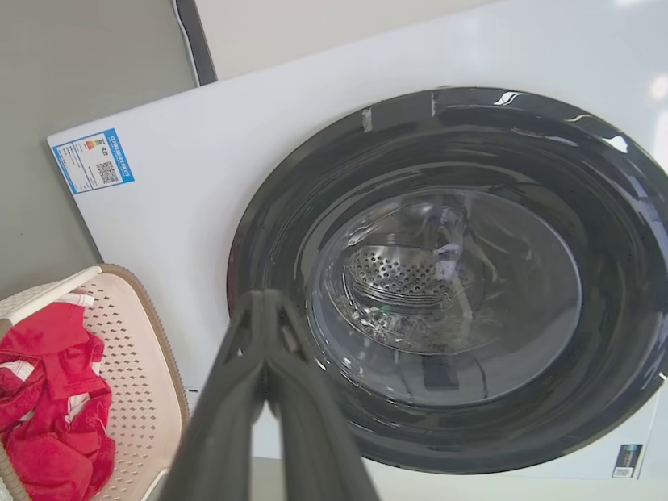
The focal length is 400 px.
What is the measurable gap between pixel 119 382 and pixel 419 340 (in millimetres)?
403

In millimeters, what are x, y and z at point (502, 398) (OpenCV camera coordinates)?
(202, 180, 503)

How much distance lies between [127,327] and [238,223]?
193 millimetres

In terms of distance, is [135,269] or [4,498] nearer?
[4,498]

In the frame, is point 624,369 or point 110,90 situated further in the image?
point 110,90

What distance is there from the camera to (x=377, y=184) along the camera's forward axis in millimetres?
447

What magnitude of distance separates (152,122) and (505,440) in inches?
21.78

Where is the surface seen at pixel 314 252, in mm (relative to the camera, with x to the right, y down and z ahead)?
(-24, 4, 478)

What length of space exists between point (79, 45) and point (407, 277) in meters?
0.591

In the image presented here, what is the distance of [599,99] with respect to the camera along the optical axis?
1.296 feet

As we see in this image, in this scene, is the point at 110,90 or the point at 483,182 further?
the point at 110,90

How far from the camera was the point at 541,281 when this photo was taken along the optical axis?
46.8 centimetres

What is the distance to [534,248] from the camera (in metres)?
0.461

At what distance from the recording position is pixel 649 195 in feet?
1.310

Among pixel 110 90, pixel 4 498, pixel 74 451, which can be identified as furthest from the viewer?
pixel 110 90

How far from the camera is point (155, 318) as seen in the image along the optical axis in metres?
0.450

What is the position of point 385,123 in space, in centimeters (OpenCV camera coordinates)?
(4.8, -12.1, 39.9)

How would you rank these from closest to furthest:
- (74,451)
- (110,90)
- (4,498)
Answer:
(4,498) → (74,451) → (110,90)

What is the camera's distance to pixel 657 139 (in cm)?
40.1

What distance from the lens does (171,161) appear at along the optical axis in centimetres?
44.6

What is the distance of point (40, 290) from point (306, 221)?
0.281 meters

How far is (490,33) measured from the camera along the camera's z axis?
38.4cm

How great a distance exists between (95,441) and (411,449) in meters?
0.397
